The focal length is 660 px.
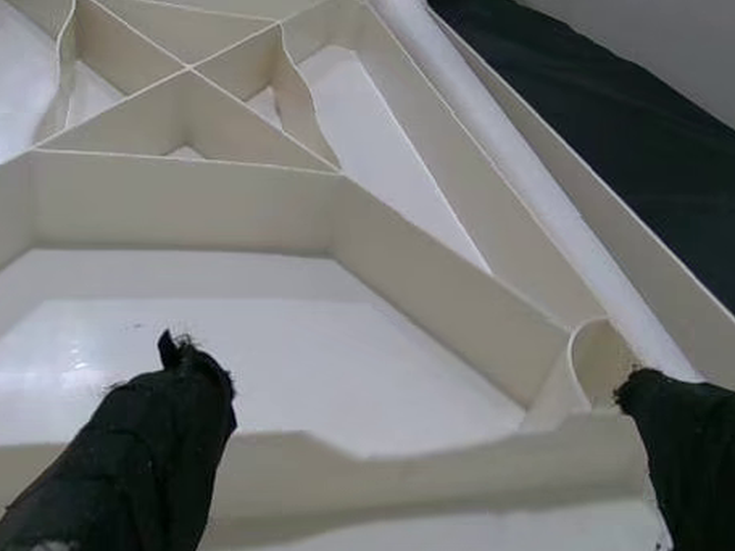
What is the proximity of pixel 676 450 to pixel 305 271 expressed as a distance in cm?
16.2

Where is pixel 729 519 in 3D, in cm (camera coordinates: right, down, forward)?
(4.2, 2.8, 7.4)

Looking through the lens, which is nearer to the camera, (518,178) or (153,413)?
(153,413)

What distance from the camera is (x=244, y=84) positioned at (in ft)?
1.04

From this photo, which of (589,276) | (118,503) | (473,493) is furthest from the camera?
(589,276)

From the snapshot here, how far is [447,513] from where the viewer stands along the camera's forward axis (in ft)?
0.52

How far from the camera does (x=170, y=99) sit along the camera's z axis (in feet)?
0.86

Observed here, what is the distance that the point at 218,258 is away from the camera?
228 millimetres

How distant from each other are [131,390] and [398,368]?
0.426ft

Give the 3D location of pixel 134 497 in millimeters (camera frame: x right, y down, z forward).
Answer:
(-24, 23, 68)

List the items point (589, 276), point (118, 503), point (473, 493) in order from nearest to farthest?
point (118, 503) → point (473, 493) → point (589, 276)

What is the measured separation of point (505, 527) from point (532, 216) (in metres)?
0.12

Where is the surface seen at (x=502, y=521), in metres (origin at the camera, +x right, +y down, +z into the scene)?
(0.033, 0.061, 0.159)

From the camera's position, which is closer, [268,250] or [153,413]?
[153,413]

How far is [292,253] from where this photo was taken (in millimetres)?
239

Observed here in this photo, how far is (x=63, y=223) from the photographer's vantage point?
207 mm

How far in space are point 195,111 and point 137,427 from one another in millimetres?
219

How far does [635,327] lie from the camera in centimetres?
20.0

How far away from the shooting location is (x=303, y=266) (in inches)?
9.27

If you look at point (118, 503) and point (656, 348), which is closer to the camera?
point (118, 503)

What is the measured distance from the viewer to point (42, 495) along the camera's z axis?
0.06 meters

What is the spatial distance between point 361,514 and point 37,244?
13.2 centimetres
